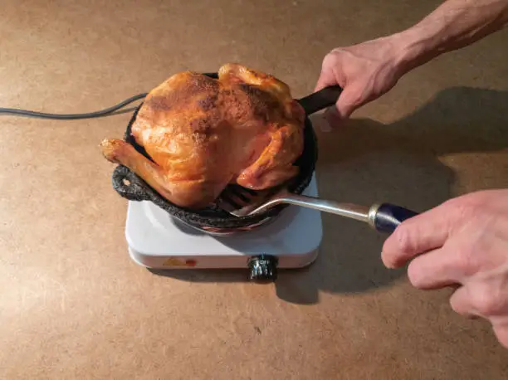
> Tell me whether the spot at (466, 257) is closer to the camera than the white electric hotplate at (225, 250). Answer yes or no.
Yes.
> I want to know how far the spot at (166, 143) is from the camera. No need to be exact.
809 mm.
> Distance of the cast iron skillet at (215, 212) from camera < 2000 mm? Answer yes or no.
Yes.
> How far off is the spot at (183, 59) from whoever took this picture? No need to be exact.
1142 mm.
